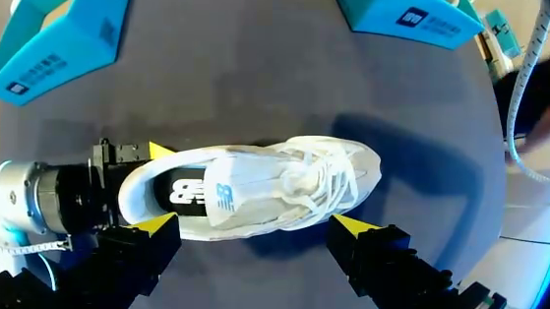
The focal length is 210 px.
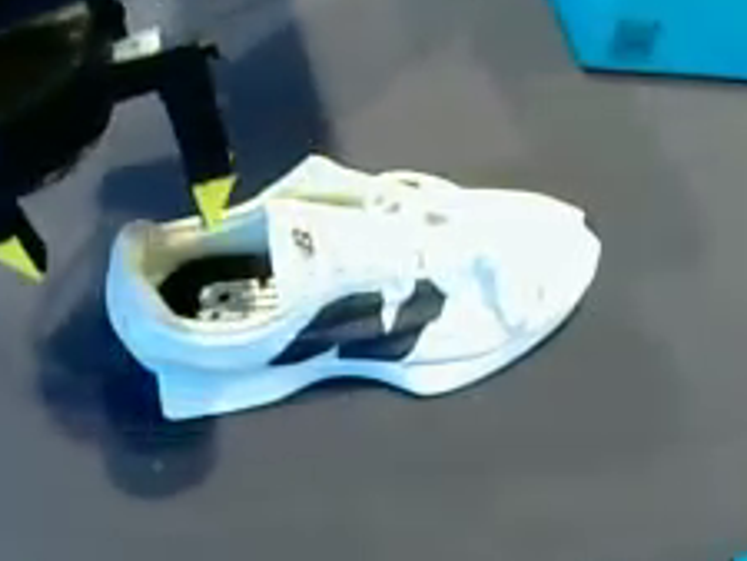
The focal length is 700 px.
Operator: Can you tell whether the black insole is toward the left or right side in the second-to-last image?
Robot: left
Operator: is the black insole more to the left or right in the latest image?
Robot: left
